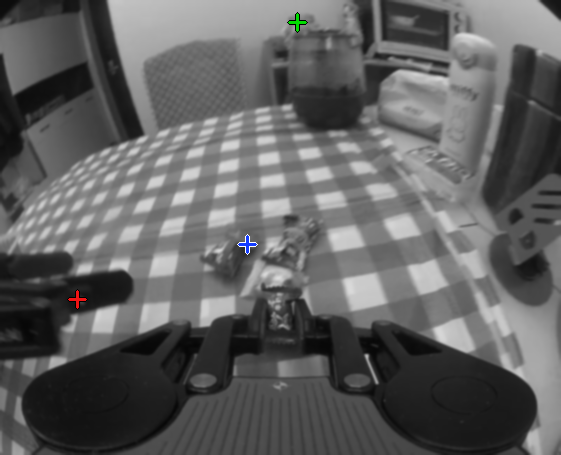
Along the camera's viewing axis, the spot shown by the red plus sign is 9.2 cm out.
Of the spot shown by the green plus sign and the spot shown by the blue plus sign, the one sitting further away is the spot shown by the green plus sign.
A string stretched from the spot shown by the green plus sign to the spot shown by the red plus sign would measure 118.0 cm.
